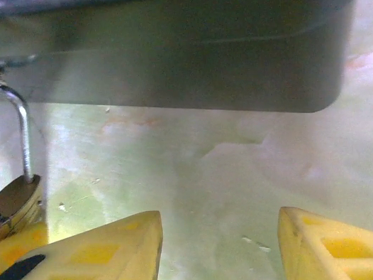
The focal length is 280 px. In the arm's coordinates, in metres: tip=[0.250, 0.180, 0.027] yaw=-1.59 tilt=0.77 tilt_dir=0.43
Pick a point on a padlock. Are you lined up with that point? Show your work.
Padlock: at (14, 202)
Spot straight below the gripper: (236, 216)
Error right in the image ≈ -0.093 m
Error up in the image ≈ 0.006 m
Image right, in the arm's axes = (cos(yaw), sin(yaw)) = (cos(-1.59), sin(-1.59)) = (-0.019, -1.000)
Image up, in the arm's axes = (-sin(yaw), cos(yaw)) = (1.000, -0.019)
Move = error right × image right + error up × image up = -0.093 × (-0.019, -1.000) + 0.006 × (1.000, -0.019) = (0.008, 0.093) m
Target = tip + move = (0.250, 0.180) + (0.008, 0.093) = (0.258, 0.273) m
Distance to move = √(0.008² + 0.093²) = 0.093 m
Lined up (within 0.02 m)? 0.093 ≥ 0.02, so no
